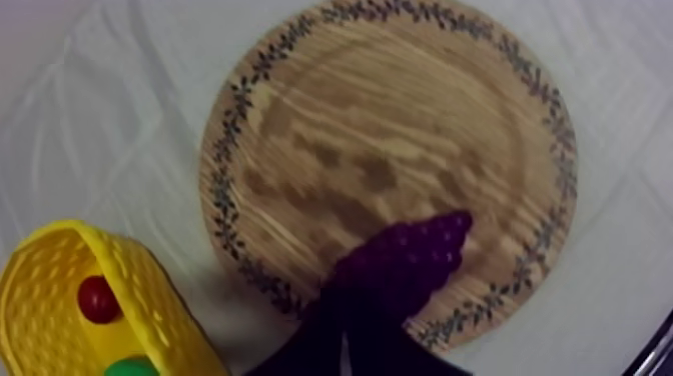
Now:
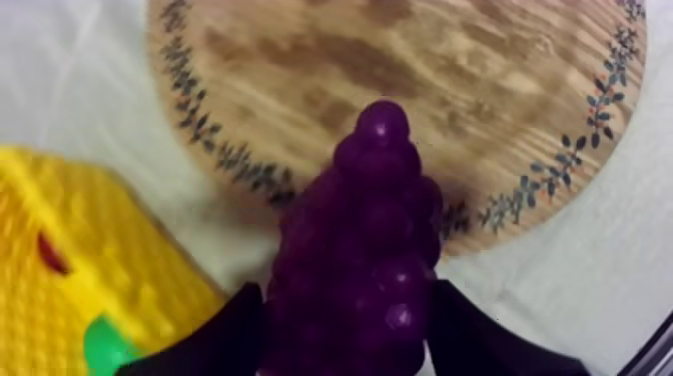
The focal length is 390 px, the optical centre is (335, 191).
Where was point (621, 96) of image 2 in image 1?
[543, 257]
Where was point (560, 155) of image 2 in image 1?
[487, 297]
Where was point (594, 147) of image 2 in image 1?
[515, 293]
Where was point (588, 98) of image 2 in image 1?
[516, 257]
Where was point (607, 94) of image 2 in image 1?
[532, 255]
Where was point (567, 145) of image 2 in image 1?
[493, 290]
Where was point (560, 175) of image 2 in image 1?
[484, 311]
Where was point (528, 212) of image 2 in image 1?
[456, 335]
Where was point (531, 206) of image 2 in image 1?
[459, 331]
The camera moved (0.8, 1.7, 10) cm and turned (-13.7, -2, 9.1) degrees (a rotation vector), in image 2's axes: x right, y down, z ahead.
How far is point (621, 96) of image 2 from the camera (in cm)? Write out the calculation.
Same point in image 1: (543, 257)
Lens distortion: too large to triangulate
Estimated depth ≈ 19.4 cm
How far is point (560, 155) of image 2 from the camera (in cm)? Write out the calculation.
Same point in image 1: (487, 297)
Lens distortion: too large to triangulate
Estimated depth ≈ 21.0 cm
